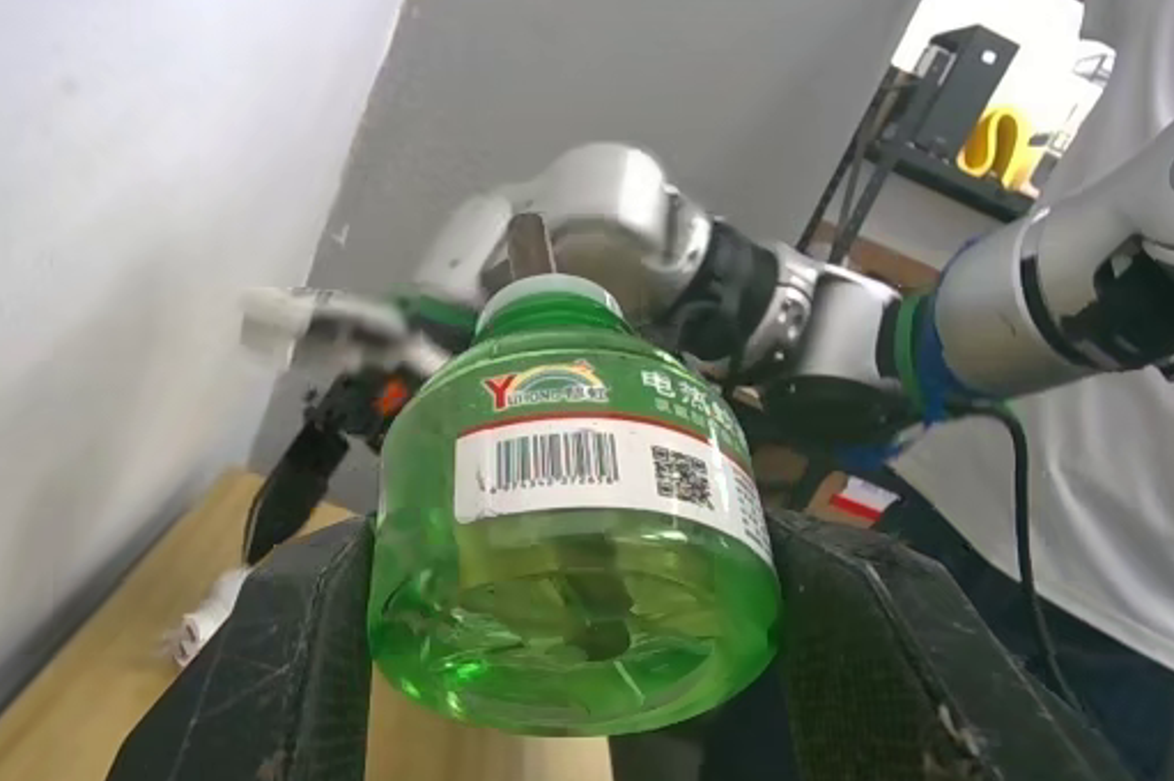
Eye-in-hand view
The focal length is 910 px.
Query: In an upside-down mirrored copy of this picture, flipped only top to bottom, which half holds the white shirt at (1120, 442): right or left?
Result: right
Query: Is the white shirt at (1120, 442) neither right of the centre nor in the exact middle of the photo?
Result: no
